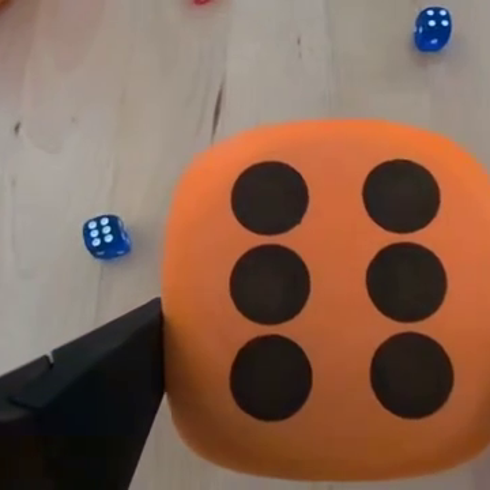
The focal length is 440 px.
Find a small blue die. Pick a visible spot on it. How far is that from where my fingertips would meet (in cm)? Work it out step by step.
Where the fingertips would meet: pixel (342, 318), depth ≈ 10.9 cm
Small blue die: pixel (106, 238), depth ≈ 16.8 cm
Ahead = object depth − fingertip depth = 16.8 − 10.9 = 5.9 cm
Right of the fingertips ≈ -8.4 cm
Down from the fingertips ≈ -2.0 cm
Straight-line distance = √(ahead² + right² + down²) = √(5.9² + (-8.4)² + (-2.0)²) = 10.5 cm
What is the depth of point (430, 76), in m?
0.208
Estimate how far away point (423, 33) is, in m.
0.205
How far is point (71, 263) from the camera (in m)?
0.176
